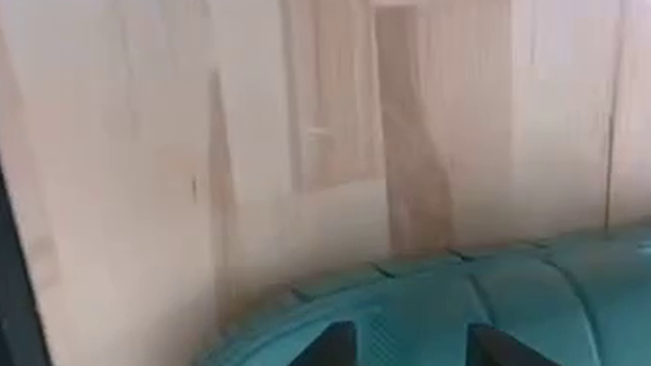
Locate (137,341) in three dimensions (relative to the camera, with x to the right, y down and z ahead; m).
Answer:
(-0.052, 0.044, 0.179)

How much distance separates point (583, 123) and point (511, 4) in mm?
47

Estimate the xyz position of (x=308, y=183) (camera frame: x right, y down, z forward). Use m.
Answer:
(-0.004, 0.000, 0.184)

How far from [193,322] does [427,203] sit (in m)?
0.078

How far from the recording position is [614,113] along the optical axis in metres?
0.211

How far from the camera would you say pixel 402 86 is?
0.614 ft

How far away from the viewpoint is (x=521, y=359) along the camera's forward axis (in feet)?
0.287

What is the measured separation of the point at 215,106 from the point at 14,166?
51 millimetres

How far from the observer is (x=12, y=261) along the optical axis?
0.543ft

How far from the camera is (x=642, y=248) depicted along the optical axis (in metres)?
0.199

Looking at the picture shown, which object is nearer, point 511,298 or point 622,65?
point 511,298

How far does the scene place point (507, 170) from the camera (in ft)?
0.666

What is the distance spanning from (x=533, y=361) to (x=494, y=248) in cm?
11.8

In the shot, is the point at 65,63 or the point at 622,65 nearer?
the point at 65,63

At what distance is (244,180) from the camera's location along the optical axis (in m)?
0.179

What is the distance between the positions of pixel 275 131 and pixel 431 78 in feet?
0.160

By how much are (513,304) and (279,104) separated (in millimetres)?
83

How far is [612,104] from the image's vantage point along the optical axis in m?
0.210

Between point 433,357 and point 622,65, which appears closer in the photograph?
point 433,357

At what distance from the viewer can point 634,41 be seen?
0.682ft

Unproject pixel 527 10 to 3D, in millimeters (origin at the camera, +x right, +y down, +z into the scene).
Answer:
(61, -52, 194)
